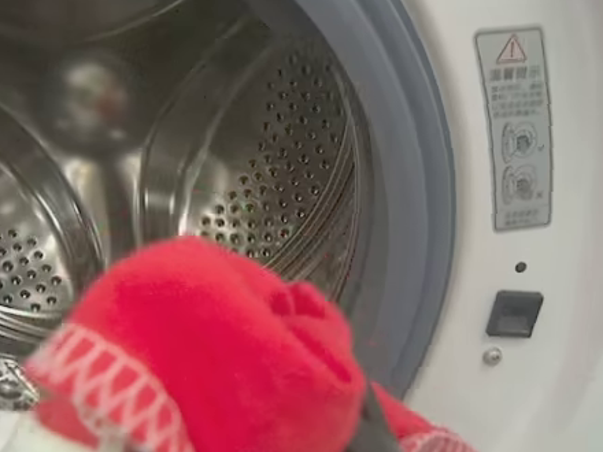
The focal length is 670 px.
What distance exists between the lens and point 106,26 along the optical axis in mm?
514

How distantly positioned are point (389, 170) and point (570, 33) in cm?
8.0

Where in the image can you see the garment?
(228, 377)

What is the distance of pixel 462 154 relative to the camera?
258 millimetres

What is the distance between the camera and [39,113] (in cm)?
54.1

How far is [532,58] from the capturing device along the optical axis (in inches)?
9.63

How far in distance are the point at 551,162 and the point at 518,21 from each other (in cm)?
5.9

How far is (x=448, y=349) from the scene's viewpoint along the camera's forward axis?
0.966ft

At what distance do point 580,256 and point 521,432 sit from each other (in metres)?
0.09

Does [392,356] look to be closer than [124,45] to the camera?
Yes

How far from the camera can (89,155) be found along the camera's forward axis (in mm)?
573

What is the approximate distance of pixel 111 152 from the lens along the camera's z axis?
57.4 cm

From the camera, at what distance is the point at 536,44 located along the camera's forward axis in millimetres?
242

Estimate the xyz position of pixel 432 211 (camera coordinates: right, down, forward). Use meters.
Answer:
(0.051, -0.005, 0.263)

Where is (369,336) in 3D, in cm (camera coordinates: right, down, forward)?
(2.9, 4.7, 28.5)

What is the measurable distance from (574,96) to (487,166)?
41 millimetres
